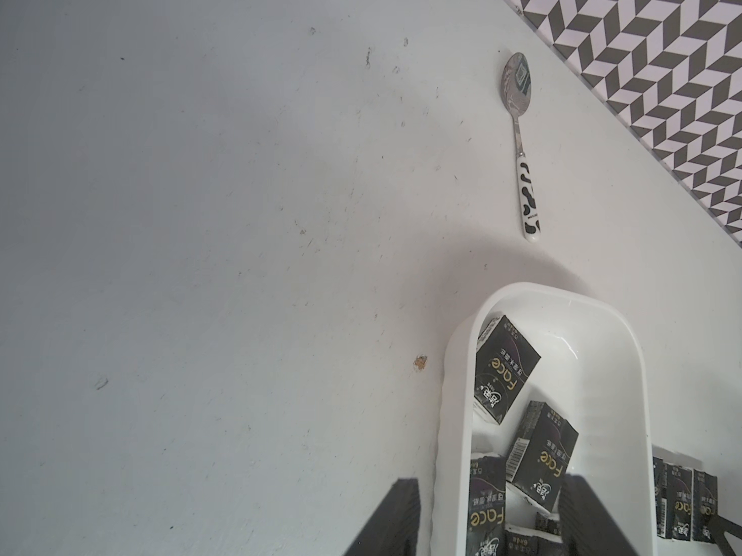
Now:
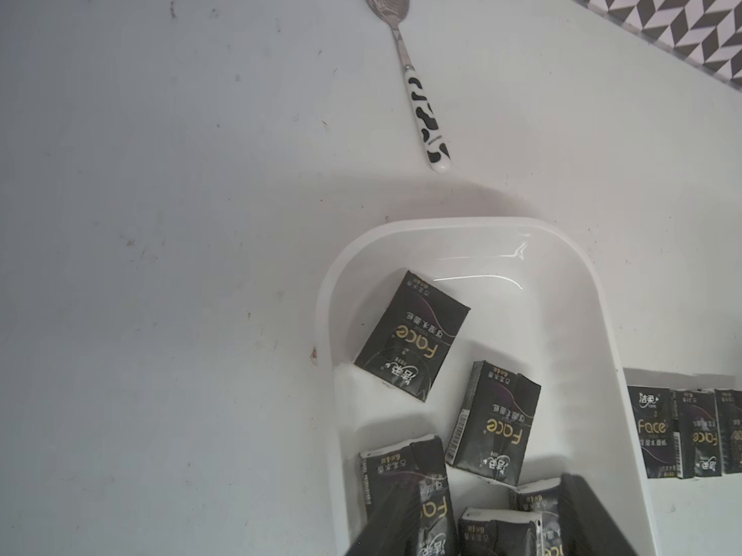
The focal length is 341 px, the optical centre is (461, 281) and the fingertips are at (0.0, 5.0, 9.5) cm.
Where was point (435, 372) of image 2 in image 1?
[510, 402]
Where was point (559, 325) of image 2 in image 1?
[597, 387]
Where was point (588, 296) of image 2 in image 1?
[632, 374]
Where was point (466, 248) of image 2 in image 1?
[553, 310]
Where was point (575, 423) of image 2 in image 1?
[596, 471]
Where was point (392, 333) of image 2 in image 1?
[489, 363]
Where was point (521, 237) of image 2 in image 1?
[594, 314]
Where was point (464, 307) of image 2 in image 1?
[538, 355]
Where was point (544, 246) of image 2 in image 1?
[605, 325]
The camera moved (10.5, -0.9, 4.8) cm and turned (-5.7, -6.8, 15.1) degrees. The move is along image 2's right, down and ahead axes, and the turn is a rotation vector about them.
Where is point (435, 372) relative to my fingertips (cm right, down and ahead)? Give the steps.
Same point in image 1: (510, 402)
Lens distortion: small
Corrected for the turn = (510, 402) rotated by (5.7, 6.8, -15.1) degrees = (576, 346)
Parallax in x = 576 − 435 = 141 px
Pixels from centre = 576 − 461 = 115 px
Depth = (focal length × move right − pixels from centre × move ahead) ÷ parallax = (341 × 10.5 − 115 × 4.8) ÷ 141 = (3580.5 − 552) ÷ 141 = 3028.5 ÷ 141 = 21.5 cm
Right of the camera ≈ -1.7 cm
Down from the camera ≈ 5.3 cm
From the fingertips = (right, down, depth) − fingertips = (-1.7, 5.3, 21.5) − (0.0, 5.0, 9.5) = (-1.7, 0.3, 12.0) cm
Would the fingertips close on that exact spot? no
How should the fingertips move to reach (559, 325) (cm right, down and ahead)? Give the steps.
Same point in image 1: (597, 387)
Lens distortion: small
Corrected for the turn = (597, 387) rotated by (5.7, 6.8, -15.1) degrees = (663, 311)
Parallax in x = 663 − 559 = 104 px
Pixels from centre = 663 − 461 = 202 px
Depth = (focal length × move right − pixels from centre × move ahead) ÷ parallax = (341 × 10.5 − 202 × 4.8) ÷ 104 = (3580.5 − 969.6) ÷ 104 = 2610.9 ÷ 104 = 25.1 cm
Right of the camera ≈ 7.2 cm
Down from the camera ≈ 3.0 cm
From the fingertips = (right, down, depth) − fingertips = (7.2, 3.0, 25.1) − (0.0, 5.0, 9.5) = (7.2, -2.0, 15.6) cm
Would the fingertips close on that exact spot? no
